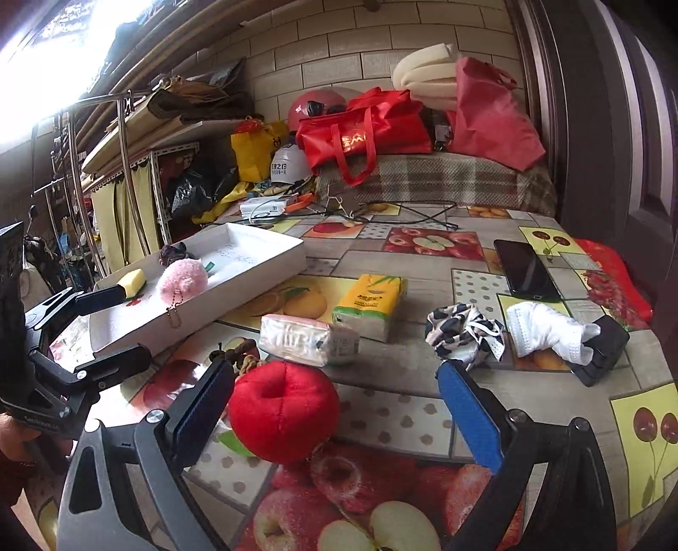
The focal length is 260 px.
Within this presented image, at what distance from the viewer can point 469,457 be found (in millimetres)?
124

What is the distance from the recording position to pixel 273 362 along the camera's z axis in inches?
6.21

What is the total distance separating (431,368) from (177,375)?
229mm

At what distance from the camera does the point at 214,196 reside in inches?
38.57

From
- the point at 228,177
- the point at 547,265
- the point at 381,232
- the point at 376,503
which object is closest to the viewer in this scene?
the point at 376,503

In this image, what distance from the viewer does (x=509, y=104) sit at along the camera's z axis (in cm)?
45.5

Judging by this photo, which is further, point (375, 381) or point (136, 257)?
point (136, 257)

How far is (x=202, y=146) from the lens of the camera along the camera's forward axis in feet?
3.57

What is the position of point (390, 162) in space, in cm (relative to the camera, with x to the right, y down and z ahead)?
(15.7, -35.8, 68.0)

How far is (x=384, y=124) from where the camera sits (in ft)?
2.00

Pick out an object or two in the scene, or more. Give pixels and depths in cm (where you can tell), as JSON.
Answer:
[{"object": "red plush apple", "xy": [284, 410], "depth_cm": 12.1}, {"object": "white mask", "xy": [544, 328], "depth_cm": 15.9}, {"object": "spotted cloth", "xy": [464, 332], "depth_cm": 18.2}, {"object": "black phone", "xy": [526, 269], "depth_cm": 29.4}, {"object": "metal rack", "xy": [123, 158]}]

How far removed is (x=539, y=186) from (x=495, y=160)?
140mm

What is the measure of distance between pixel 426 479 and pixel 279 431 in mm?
92

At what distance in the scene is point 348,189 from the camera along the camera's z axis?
763 mm

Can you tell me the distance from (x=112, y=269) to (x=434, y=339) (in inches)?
81.27

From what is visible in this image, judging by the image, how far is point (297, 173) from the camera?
2.934 ft

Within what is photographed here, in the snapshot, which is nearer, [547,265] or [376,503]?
[376,503]

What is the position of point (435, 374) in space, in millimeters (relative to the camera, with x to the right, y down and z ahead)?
(80, 69, 190)
